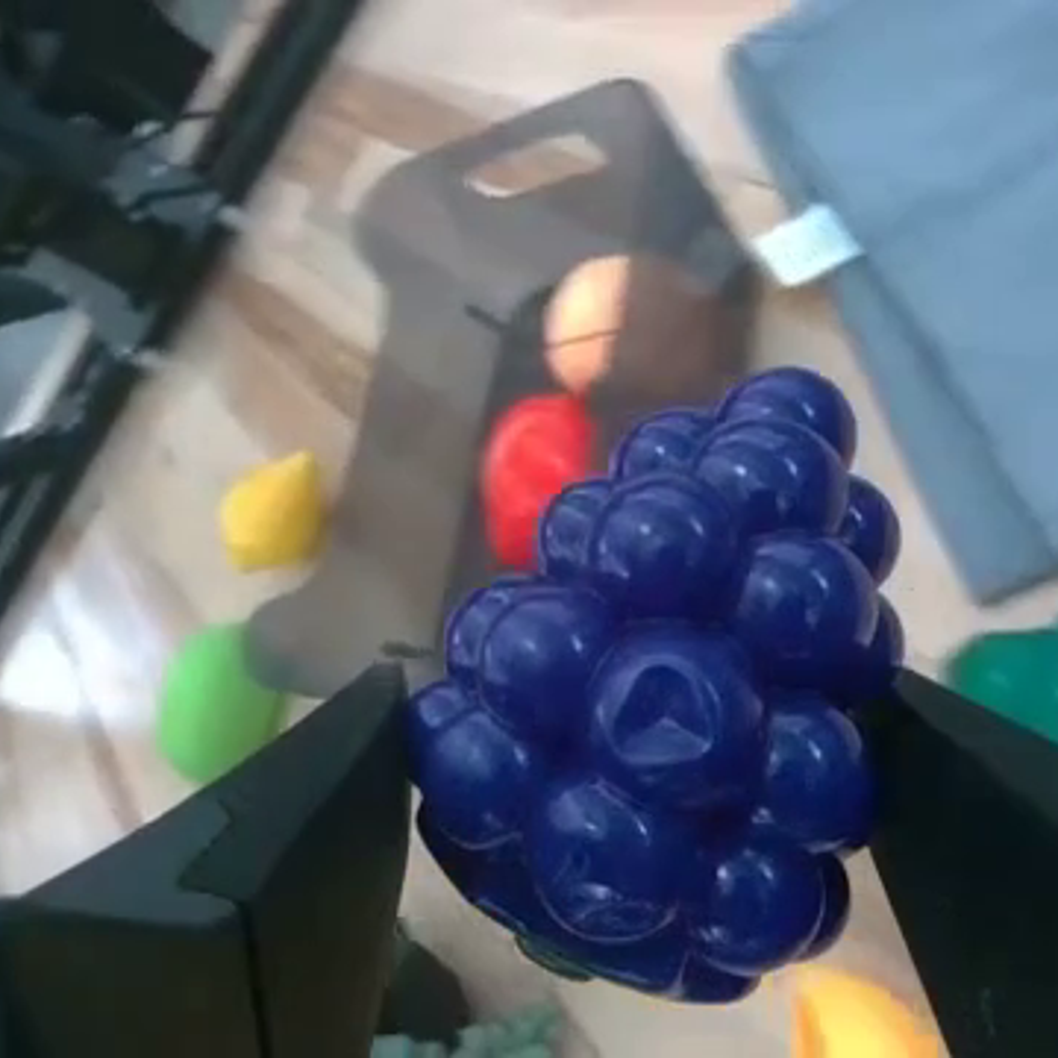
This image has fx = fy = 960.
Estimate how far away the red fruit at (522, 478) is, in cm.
31.4
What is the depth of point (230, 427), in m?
0.538
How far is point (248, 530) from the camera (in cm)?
42.7
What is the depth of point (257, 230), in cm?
59.4
